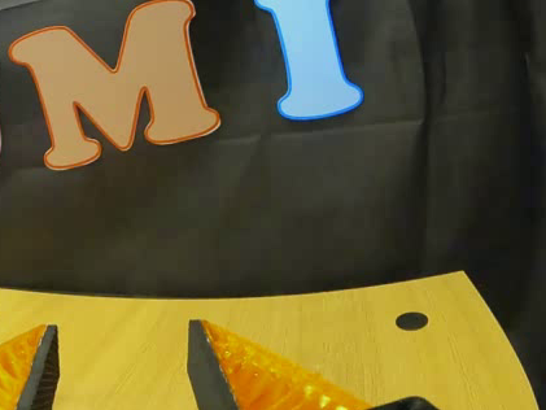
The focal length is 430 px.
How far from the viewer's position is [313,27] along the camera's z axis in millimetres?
694

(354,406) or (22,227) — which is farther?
(22,227)

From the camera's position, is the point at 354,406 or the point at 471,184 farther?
the point at 471,184

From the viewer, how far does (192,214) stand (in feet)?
2.535

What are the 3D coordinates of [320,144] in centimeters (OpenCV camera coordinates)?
(8.8, -11.7, 74.9)

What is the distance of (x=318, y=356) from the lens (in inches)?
22.86

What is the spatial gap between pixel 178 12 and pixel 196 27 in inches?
1.83

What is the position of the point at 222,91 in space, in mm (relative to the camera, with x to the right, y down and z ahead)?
(-80, -222, 715)

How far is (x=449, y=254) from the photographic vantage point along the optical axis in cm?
82.4

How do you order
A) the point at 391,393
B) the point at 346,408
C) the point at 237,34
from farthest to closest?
the point at 237,34 → the point at 391,393 → the point at 346,408

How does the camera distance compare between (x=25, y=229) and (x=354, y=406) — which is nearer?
(x=354, y=406)

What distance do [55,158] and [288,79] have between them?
467 mm

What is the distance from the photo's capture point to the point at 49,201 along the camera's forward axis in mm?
754

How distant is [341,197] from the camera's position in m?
0.777

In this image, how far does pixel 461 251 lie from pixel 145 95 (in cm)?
70.9

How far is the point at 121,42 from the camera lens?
676 millimetres

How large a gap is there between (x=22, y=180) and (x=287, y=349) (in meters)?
0.614

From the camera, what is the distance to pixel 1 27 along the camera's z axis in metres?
0.647

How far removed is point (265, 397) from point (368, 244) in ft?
2.373

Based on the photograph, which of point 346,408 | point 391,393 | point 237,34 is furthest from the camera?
point 237,34

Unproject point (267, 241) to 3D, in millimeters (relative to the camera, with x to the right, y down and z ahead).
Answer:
(-7, 75, 793)

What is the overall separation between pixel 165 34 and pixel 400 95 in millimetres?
436

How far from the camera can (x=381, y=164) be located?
2.505 ft
